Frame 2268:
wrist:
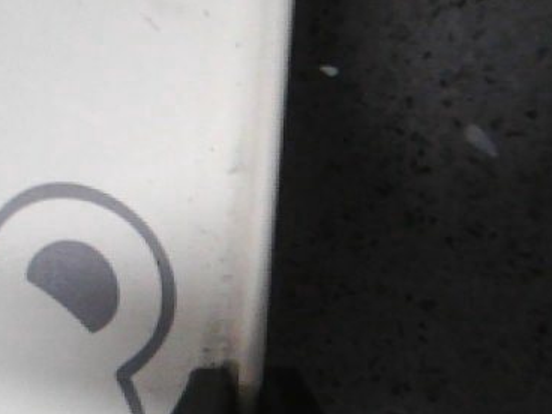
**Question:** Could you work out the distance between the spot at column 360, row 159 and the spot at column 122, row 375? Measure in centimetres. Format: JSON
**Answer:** {"estimate_cm": 6.1}

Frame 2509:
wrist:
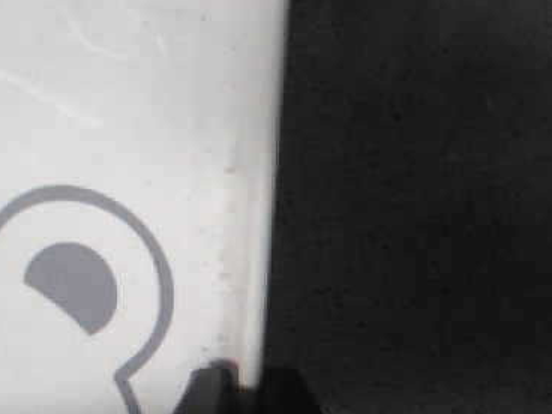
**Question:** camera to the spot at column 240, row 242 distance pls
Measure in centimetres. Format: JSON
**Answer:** {"estimate_cm": 13.2}

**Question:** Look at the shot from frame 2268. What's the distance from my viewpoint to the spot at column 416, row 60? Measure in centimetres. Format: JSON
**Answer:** {"estimate_cm": 13.4}

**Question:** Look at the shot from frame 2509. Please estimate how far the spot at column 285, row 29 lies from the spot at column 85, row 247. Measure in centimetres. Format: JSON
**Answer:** {"estimate_cm": 20.2}

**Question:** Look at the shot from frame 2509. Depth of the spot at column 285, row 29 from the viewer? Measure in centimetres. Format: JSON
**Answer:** {"estimate_cm": 31.6}

